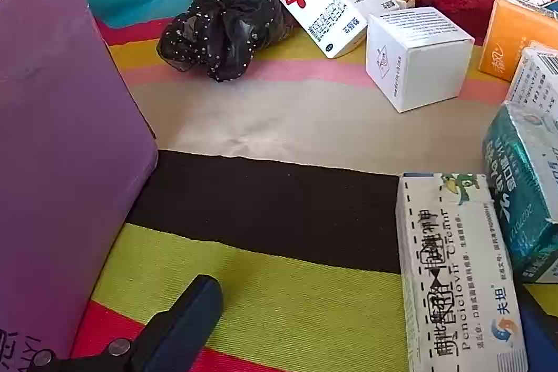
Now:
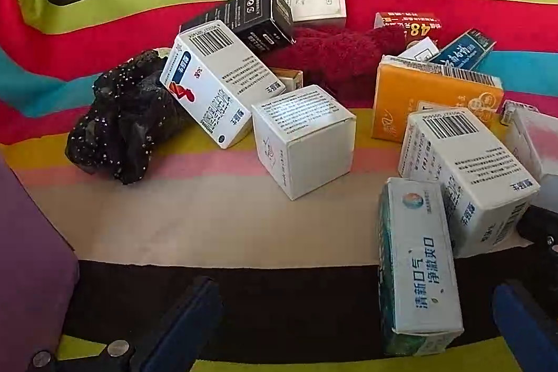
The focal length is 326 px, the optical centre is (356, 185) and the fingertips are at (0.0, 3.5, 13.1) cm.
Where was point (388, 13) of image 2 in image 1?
out of view
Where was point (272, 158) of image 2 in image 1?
[385, 67]
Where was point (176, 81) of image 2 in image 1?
out of view
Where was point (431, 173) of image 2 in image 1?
[542, 106]
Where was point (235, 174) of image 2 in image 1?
[340, 82]
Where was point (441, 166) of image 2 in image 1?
[554, 100]
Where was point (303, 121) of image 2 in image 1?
[424, 34]
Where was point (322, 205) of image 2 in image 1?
[431, 120]
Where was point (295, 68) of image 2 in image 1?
out of view
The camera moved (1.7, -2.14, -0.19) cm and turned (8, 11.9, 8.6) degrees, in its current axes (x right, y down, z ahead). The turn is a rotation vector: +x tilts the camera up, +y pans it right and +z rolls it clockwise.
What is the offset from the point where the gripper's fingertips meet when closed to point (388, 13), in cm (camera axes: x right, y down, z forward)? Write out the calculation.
Same point in image 1: out of view, so can't triangulate
Estimated depth ≈ 27.3 cm
Right of the camera ≈ 2.9 cm
Down from the camera ≈ -16.1 cm
From the fingertips = (right, down, depth) − fingertips = (2.9, -16.1, 27.3) − (0.0, 3.5, 13.1) = (2.9, -19.6, 14.2) cm
Would the fingertips close on that exact spot? no
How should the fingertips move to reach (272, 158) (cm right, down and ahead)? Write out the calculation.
Same point in image 1: (385, 67)
Lens distortion: too large to triangulate
Estimated depth ≈ 15.5 cm
Right of the camera = (x − centre x) × depth / focal length = (272 − 356) × 15.5 / 326 = -4.0 cm
Down from the camera = (y − centre y) × depth / focal length = (158 − 185) × 15.5 / 326 = -1.3 cm
From the fingertips = (right, down, depth) − fingertips = (-4.0, -1.3, 15.5) − (0.0, 3.5, 13.1) = (-4.0, -4.8, 2.4) cm
Would the fingertips close on that exact spot? no
